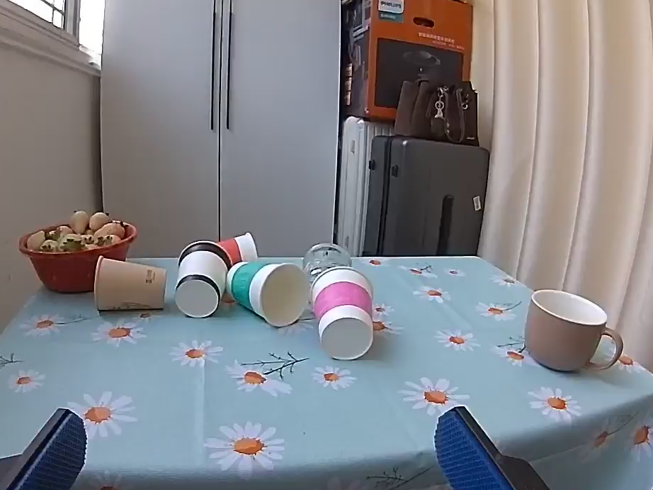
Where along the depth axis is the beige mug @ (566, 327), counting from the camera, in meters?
0.384 meters from the camera.

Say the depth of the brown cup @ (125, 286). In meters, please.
Depth: 0.522 meters.

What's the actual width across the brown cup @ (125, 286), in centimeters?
6.0 centimeters or so.

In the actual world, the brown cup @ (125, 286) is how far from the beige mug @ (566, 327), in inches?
Estimated: 20.2 inches.

